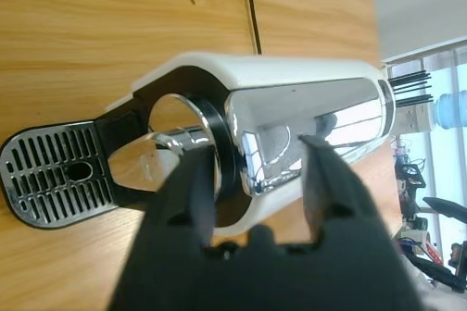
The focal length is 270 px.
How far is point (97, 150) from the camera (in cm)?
25.0
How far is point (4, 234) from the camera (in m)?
0.22
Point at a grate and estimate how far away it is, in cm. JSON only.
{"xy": [53, 171], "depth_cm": 22.6}
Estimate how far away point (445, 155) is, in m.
2.40
